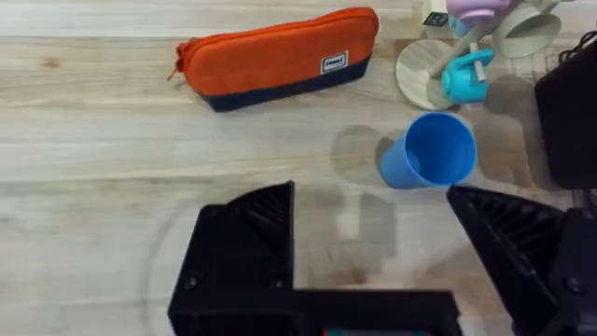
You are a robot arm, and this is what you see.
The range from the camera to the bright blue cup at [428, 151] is 40.8cm.
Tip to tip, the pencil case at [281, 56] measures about 23.4cm.
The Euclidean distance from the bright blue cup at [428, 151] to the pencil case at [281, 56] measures 20.6cm.
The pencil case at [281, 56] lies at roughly 36.9cm from the camera.
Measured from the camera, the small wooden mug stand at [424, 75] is 45.8cm away.
